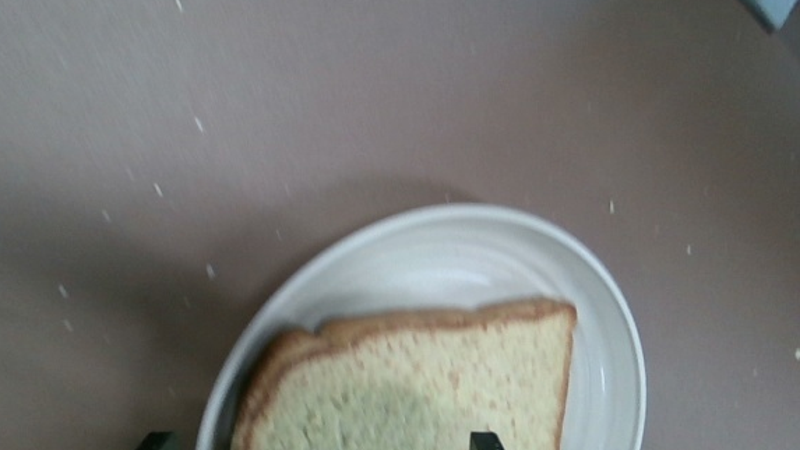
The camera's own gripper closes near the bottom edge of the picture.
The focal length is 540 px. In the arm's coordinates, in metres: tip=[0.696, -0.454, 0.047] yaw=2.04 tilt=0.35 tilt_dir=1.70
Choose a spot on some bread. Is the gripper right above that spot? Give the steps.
Bread: pixel (360, 411)
Spot straight below the gripper: (297, 395)
Offset right in the picture: about 0.024 m
Offset up in the picture: about -0.011 m
Picture right, in the arm's axes = (cos(yaw), sin(yaw)) = (cos(2.04), sin(2.04)) = (-0.452, 0.892)
Picture up, in the arm's axes = (-sin(yaw), cos(yaw)) = (-0.892, -0.452)
Move = offset right * picture right + offset up * picture up = 0.024 * (-0.452, 0.892) + (-0.011) * (-0.892, -0.452) = (-0.001, 0.026) m
Target = tip + move = (0.696, -0.454) + (-0.001, 0.026) = (0.695, -0.428) m
Length of the move = sqrt((-0.001)^2 + 0.026^2) = 0.026 m
Lined up (within 0.02 m)? 0.026 >= 0.02, so no
